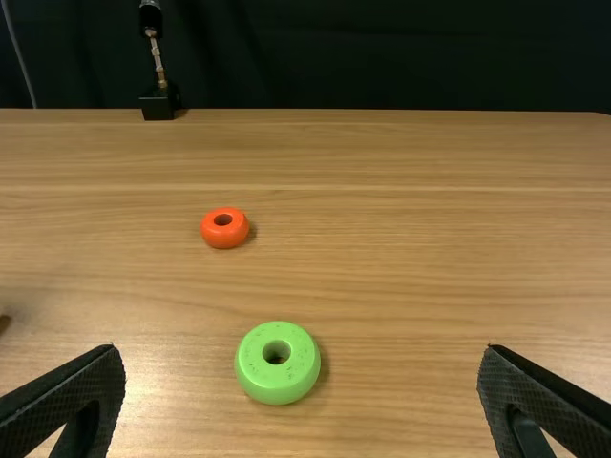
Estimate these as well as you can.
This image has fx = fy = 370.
> Depth check: which is nearer the camera, the spot at x=345, y=362 or the spot at x=600, y=261? Return JSON.
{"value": "spot at x=345, y=362"}
> The spot at x=500, y=277 closer than the spot at x=250, y=208? Return JSON.
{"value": true}
> Depth reading at the spot at x=372, y=303? [mm] Return JSON.
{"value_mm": 282}
> Where along the depth axis is the spot at x=221, y=127, counting from the camera? [mm] Return JSON.
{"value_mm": 538}
> distance from camera to the spot at x=393, y=35? [mm] Return JSON.
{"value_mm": 614}
> Work out how far the spot at x=372, y=303 is from the spot at x=221, y=127. [mm] Return JSON.
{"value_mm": 369}
